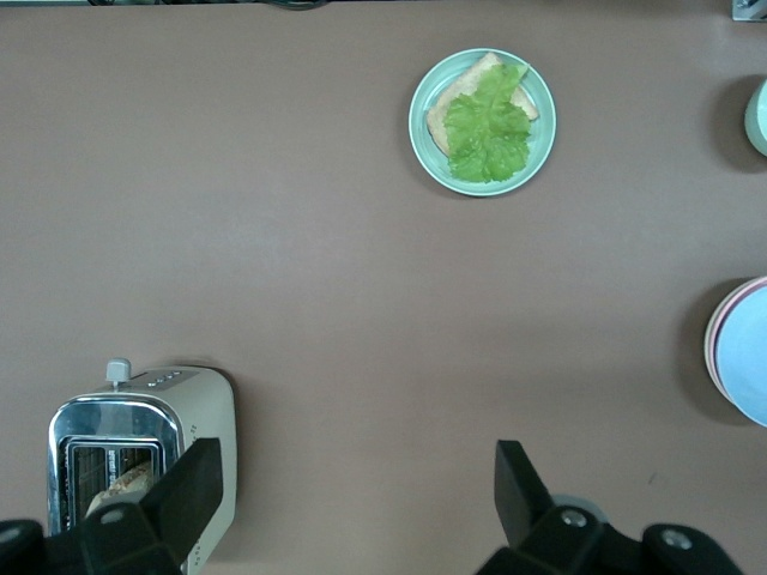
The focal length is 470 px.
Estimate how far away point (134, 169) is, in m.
0.670
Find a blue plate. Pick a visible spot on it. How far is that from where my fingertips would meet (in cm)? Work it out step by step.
Where the fingertips would meet: at (358, 468), depth: about 16.4 cm
Blue plate: at (444, 74), depth: about 63.6 cm
Ahead = object depth - fingertip depth = 63.6 - 16.4 = 47.2 cm
Right of the fingertips: about 8.8 cm
Down from the fingertips: about -36.2 cm
Straight-line distance = sqrt(ahead^2 + right^2 + down^2) = sqrt(47.2^2 + 8.8^2 + (-36.2)^2) = 60.1 cm
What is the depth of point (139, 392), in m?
0.526
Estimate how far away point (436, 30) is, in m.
0.651
